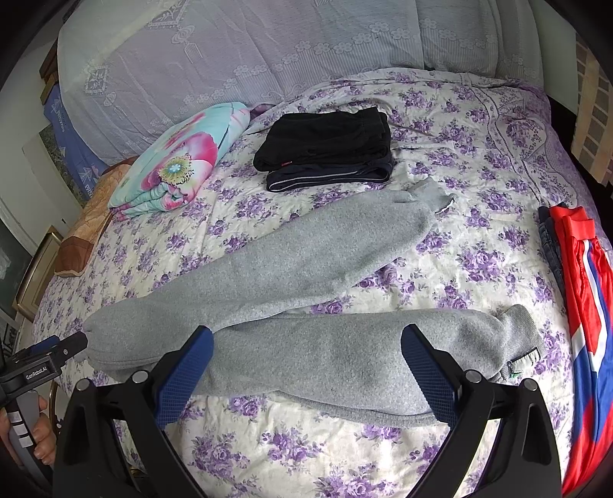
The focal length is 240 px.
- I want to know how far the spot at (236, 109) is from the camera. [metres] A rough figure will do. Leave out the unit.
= 0.64
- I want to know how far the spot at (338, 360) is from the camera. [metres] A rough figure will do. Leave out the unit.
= 0.22
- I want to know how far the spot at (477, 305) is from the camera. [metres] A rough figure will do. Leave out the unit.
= 0.24
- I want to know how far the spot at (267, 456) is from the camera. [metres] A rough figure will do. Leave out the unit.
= 0.19
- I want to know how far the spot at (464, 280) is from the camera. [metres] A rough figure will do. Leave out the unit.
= 0.26
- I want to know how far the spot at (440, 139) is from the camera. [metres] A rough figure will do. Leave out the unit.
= 0.44
